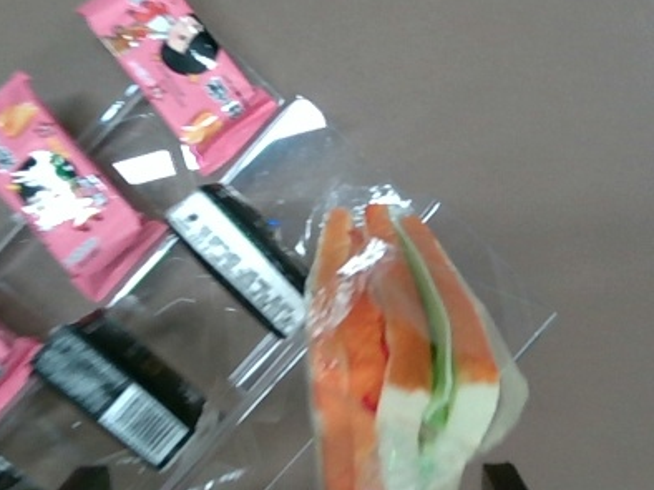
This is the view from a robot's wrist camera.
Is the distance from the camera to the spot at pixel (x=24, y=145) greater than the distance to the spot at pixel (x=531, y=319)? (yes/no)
no
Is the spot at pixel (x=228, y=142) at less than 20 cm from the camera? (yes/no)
no
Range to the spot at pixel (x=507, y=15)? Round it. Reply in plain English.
Its depth is about 42 cm.
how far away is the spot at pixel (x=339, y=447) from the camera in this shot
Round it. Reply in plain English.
About 21 cm from the camera.
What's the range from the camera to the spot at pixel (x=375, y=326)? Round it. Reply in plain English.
Close to 19 cm.
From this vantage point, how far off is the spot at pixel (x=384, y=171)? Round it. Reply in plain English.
42 cm or so.
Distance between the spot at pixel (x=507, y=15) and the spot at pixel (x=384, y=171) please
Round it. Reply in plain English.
My estimate is 13 cm.
